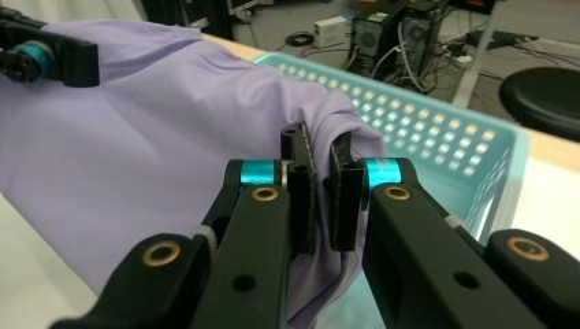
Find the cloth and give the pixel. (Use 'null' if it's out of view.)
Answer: (x=144, y=137)
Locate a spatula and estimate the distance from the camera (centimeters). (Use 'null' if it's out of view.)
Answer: null
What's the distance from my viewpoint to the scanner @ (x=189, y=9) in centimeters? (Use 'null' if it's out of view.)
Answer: null
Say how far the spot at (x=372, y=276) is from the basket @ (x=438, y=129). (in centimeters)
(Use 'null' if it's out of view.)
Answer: 26.9cm
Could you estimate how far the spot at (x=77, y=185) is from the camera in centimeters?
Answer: 16.4cm
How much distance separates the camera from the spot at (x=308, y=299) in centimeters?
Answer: 11.0cm
